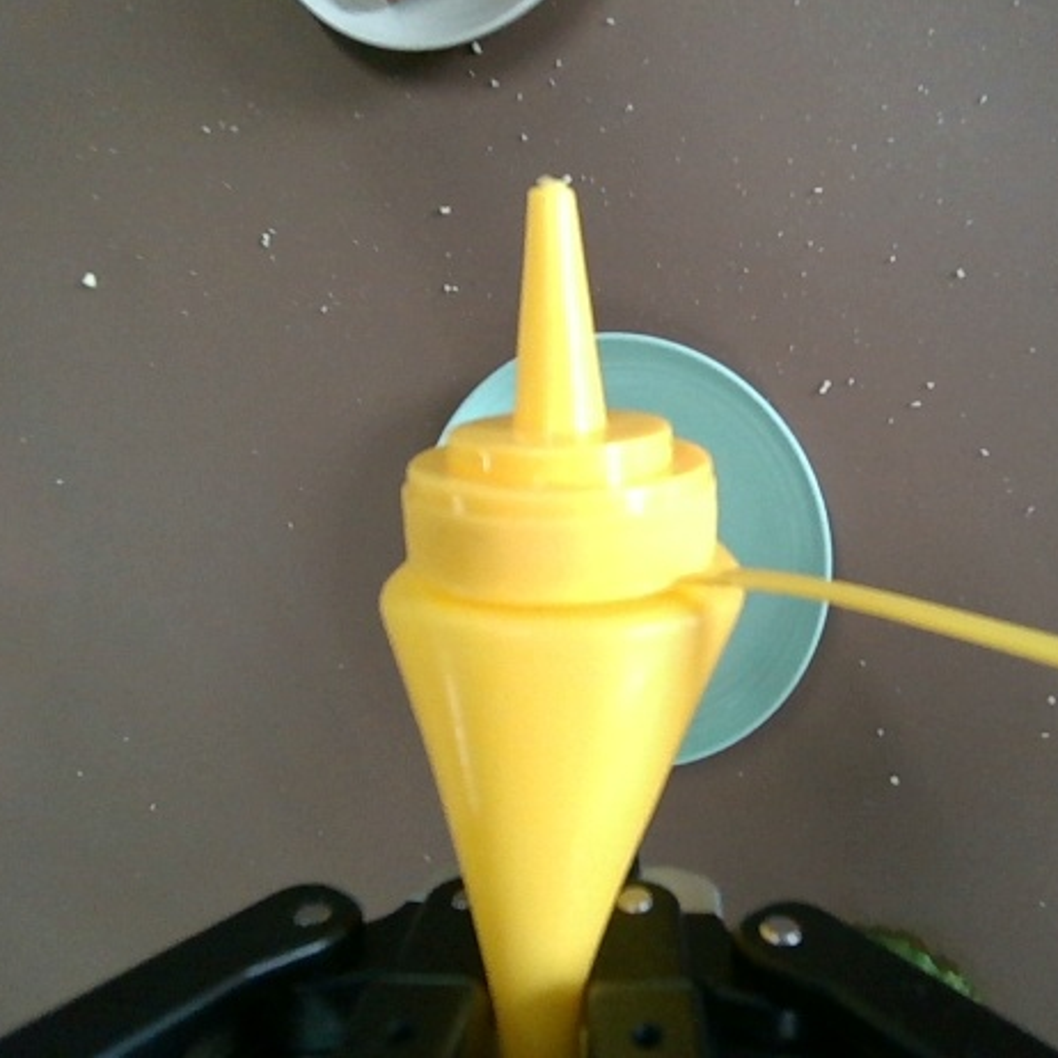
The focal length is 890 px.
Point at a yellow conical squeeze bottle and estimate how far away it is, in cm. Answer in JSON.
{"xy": [555, 646], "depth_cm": 9.5}
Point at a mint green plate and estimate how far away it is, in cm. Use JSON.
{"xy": [772, 514], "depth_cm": 39.0}
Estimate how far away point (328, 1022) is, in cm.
10.4
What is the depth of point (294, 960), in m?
0.102
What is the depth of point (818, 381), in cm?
38.6
